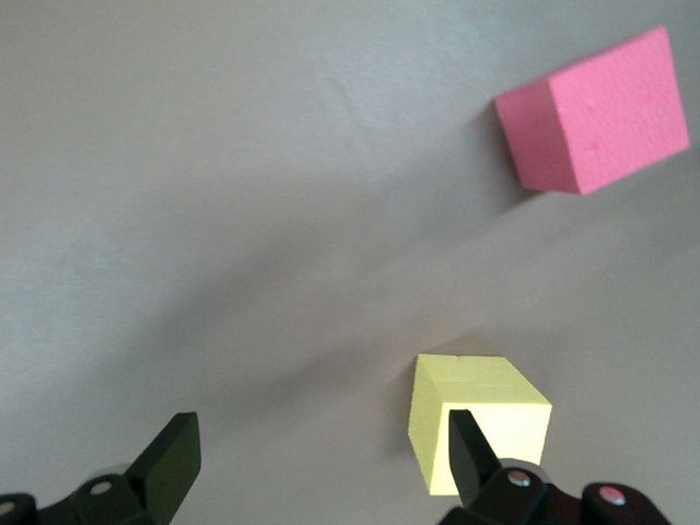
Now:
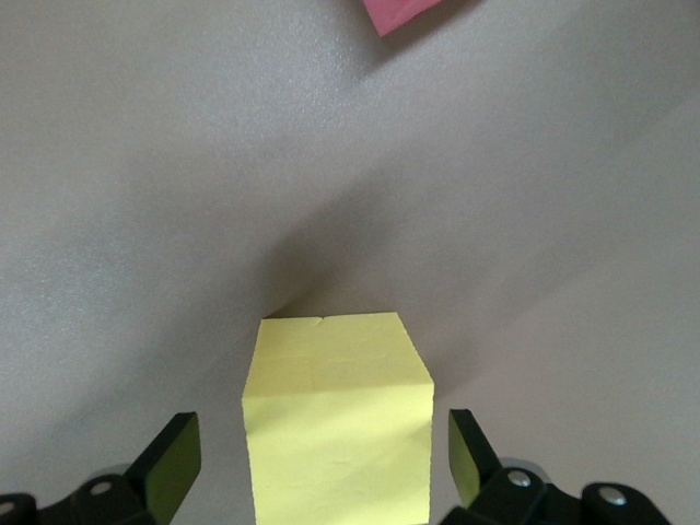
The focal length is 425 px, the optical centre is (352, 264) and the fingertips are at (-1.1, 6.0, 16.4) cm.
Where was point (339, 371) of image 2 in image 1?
[490, 392]
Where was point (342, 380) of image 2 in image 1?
[495, 397]
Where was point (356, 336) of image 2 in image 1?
[487, 371]
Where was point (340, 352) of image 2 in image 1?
[483, 381]
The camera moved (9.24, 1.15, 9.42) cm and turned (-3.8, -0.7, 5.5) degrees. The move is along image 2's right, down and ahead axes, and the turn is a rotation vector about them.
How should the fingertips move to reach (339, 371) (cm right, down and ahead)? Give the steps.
Same point in image 1: (490, 392)
Lens distortion: small
Corrected for the turn = (490, 392) rotated by (3.8, 0.7, -5.5) degrees = (504, 349)
Parallax in x = 504 - 339 = 165 px
Pixels from centre = 504 - 352 = 152 px
Depth = (focal length * move right - pixels from centre * move ahead) / parallax = (425 * 9.24 - 152 * 9.42) / 165 = (3927 - 1431.84) / 165 = 2495.16 / 165 = 15.1 cm
Right of the camera = (x - centre x) * depth / focal length = (339 - 352) * 15.1 / 425 = -0.5 cm
Down from the camera = (y - centre y) * depth / focal length = (371 - 264) * 15.1 / 425 = 3.8 cm
Offset = (right, down, depth) - fingertips = (-0.5, 3.8, 15.1) - (-1.1, 6.0, 16.4) = (0.6, -2.2, -1.3) cm
Between the fingers? no
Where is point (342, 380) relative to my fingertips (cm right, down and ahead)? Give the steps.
Same point in image 1: (495, 397)
Lens distortion: small
Corrected for the turn = (495, 397) rotated by (3.8, 0.7, -5.5) degrees = (509, 353)
Parallax in x = 509 - 342 = 167 px
Pixels from centre = 509 - 352 = 157 px
Depth = (focal length * move right - pixels from centre * move ahead) / parallax = (425 * 9.24 - 157 * 9.42) / 167 = (3927 - 1478.94) / 167 = 2448.06 / 167 = 14.7 cm
Right of the camera = (x - centre x) * depth / focal length = (342 - 352) * 14.7 / 425 = -0.3 cm
Down from the camera = (y - centre y) * depth / focal length = (380 - 264) * 14.7 / 425 = 4.0 cm
Offset = (right, down, depth) - fingertips = (-0.3, 4.0, 14.7) - (-1.1, 6.0, 16.4) = (0.8, -2.0, -1.7) cm
Between the fingers? no
